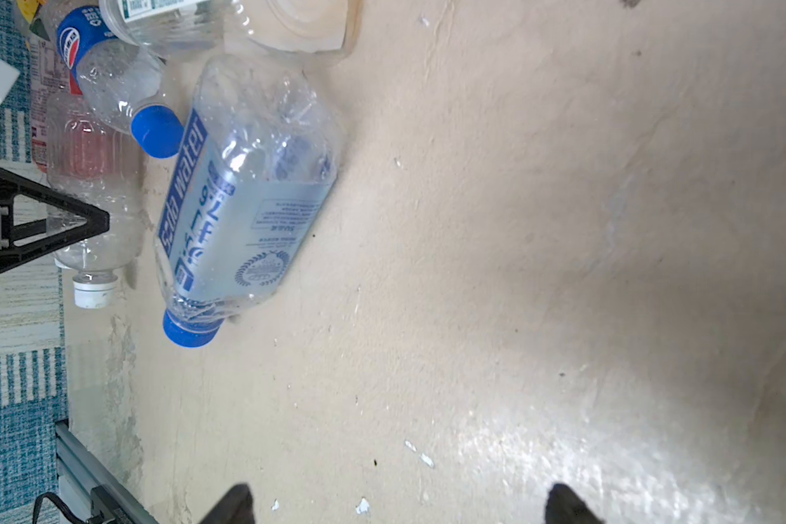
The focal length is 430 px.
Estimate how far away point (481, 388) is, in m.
0.162
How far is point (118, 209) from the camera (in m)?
0.383
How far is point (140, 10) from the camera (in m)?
0.208
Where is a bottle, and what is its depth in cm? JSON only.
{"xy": [256, 166], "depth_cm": 16.9}
